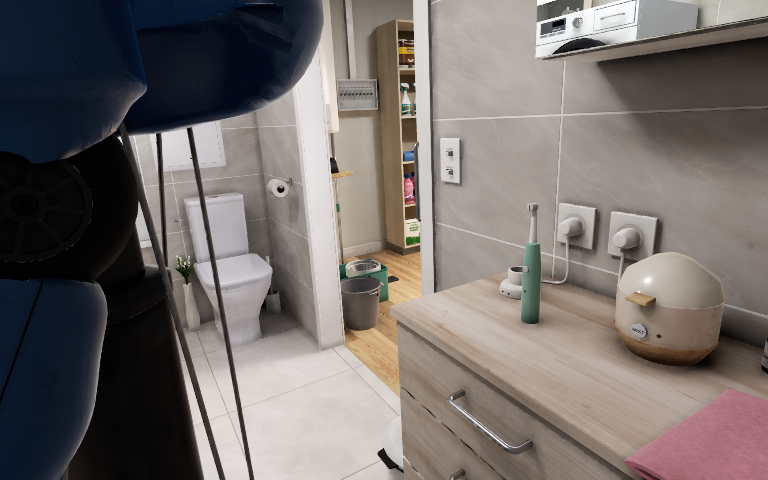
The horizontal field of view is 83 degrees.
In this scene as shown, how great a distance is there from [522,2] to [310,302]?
6.393 ft

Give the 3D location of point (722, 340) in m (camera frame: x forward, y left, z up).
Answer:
(0.680, -0.529, -0.157)

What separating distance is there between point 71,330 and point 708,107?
2.681 ft

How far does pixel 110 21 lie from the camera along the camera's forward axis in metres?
0.191

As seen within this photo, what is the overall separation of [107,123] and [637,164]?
2.641 ft

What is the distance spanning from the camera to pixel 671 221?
0.731 meters

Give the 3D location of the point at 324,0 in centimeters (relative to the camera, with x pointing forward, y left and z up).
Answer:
(302.2, 41.3, 166.3)

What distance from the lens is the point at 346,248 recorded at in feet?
13.302

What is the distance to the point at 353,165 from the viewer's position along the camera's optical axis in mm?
3927

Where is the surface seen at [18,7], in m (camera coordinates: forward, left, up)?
(0.157, 0.132, 0.084)

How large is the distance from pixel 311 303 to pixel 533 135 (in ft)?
5.960

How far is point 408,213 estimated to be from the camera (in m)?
4.315

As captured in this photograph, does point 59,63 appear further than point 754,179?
No

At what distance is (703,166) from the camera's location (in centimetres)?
67.6

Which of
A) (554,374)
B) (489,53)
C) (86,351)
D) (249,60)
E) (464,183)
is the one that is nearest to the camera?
(86,351)

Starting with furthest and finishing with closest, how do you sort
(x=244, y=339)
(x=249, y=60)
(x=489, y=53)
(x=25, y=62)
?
1. (x=244, y=339)
2. (x=489, y=53)
3. (x=249, y=60)
4. (x=25, y=62)

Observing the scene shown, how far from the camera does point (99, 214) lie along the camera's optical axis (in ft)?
0.661

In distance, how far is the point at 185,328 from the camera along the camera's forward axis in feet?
9.219

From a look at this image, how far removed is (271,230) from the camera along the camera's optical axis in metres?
2.963

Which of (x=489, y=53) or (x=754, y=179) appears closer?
(x=754, y=179)

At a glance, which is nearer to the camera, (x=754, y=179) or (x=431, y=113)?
(x=754, y=179)

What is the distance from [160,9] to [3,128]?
138 millimetres

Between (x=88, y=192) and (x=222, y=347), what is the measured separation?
257.0cm
